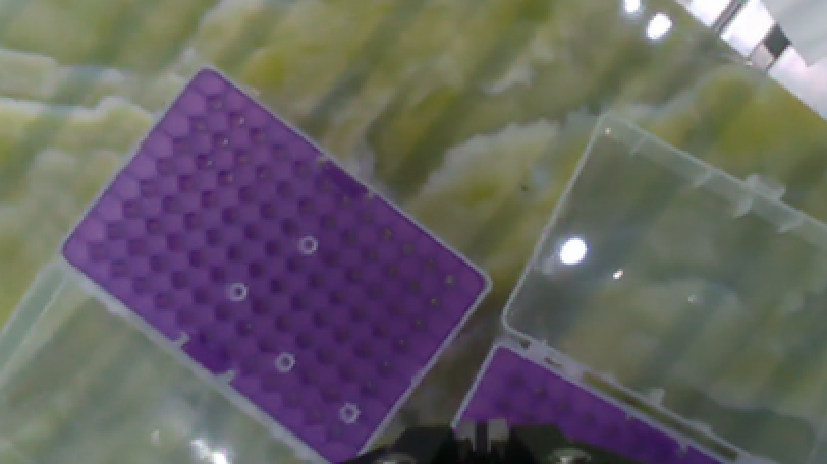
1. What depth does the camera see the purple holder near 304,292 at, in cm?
around 30.7 centimetres
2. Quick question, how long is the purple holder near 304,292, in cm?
around 12.1 centimetres
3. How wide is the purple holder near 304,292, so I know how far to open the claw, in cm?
around 7.9 centimetres
